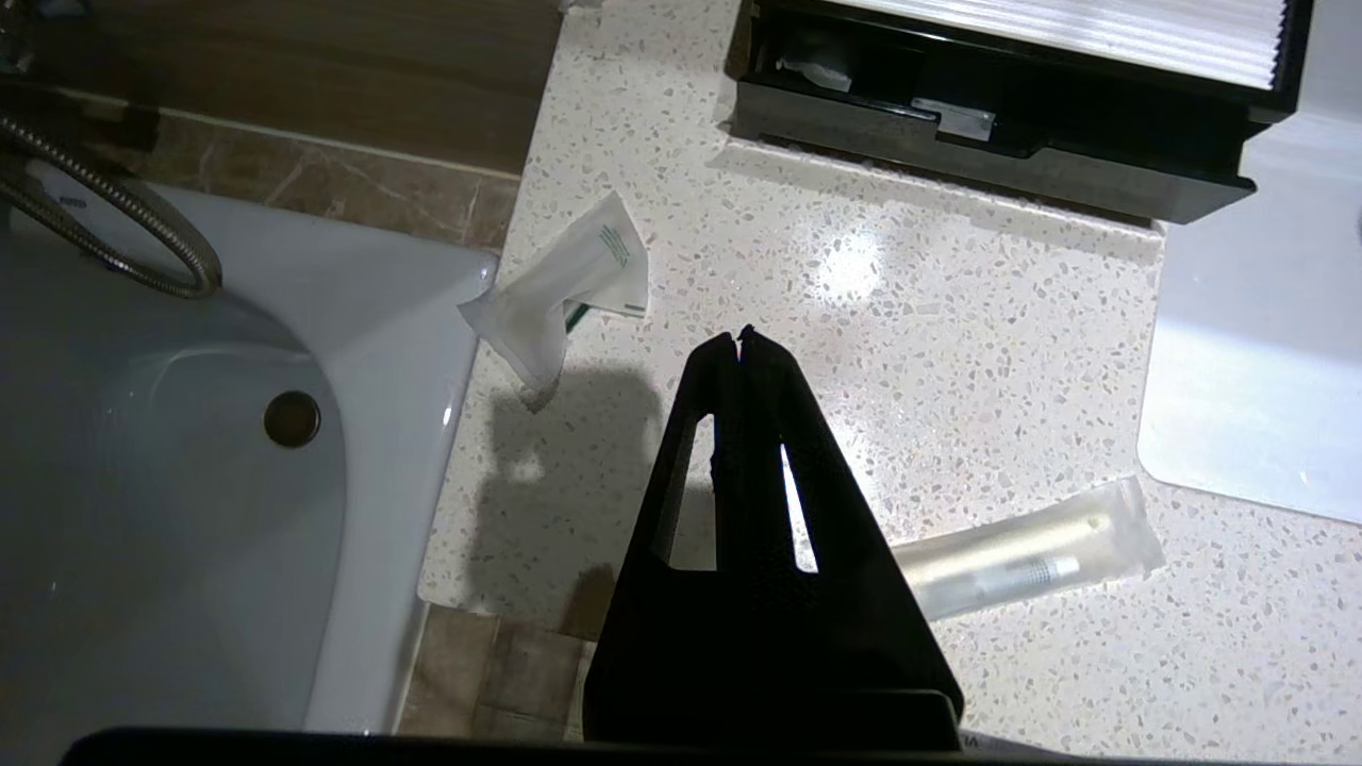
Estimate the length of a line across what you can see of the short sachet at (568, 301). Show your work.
True span: about 8.5 cm
Edge pixels: (498, 354), (644, 246)
Apparent span = sqrt((644 - 498)^2 + (354 - 246)^2) = 182 px
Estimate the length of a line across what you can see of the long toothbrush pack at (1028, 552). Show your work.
True span: about 3.6 cm
Edge pixels: (1017, 516), (1041, 596)
Apparent span = sqrt((1041 - 1017)^2 + (596 - 516)^2) = 84 px
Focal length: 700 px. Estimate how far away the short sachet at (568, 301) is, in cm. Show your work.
Depth = focal length * true span / apparent span = 700 * 8.5 / 182 = 32.7 cm
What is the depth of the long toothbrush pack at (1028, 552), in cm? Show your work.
Depth = focal length * true span / apparent span = 700 * 3.6 / 84 = 30.0 cm
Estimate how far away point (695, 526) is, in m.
0.317
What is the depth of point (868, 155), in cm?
33.9
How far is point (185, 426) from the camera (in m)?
0.995
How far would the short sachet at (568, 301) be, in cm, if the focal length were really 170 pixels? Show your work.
Depth = focal length * true span / apparent span = 170 * 8.5 / 182 = 7.9 cm
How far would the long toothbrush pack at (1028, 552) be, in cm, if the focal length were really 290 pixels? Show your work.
Depth = focal length * true span / apparent span = 290 * 3.6 / 84 = 12.4 cm
